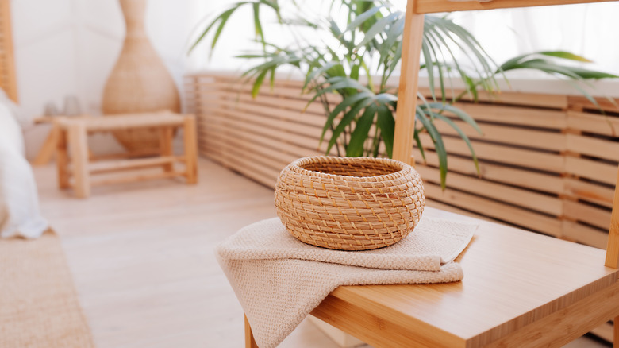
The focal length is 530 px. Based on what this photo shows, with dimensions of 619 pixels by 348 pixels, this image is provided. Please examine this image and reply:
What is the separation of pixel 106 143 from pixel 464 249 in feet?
11.6

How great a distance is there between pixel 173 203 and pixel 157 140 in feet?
3.81

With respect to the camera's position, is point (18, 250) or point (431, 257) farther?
point (18, 250)

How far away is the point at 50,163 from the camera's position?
11.5 feet

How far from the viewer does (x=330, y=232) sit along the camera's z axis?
2.26 feet

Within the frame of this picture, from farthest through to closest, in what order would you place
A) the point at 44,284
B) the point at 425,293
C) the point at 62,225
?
the point at 62,225
the point at 44,284
the point at 425,293

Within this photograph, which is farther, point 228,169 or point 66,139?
point 228,169

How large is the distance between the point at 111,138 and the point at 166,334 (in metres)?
2.86

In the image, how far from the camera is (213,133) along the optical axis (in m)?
3.58

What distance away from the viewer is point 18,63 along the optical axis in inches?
139

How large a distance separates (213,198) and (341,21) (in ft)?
3.51

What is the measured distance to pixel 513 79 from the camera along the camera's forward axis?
1391mm

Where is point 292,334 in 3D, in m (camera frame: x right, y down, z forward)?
(-0.04, 0.40, 1.31)

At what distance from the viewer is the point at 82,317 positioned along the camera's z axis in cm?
136

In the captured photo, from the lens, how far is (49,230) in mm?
2066

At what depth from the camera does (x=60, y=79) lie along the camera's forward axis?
12.0 feet

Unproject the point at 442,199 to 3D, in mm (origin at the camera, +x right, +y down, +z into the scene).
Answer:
(415, 78, 1658)

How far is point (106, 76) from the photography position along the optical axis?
12.5 feet

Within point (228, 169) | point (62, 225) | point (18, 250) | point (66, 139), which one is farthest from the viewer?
point (228, 169)

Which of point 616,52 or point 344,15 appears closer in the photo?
point 616,52

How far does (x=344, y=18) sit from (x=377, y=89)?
51 cm

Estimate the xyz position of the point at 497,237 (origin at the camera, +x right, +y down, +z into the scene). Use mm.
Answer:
(294, 100, 831)

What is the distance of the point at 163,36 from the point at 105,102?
771mm
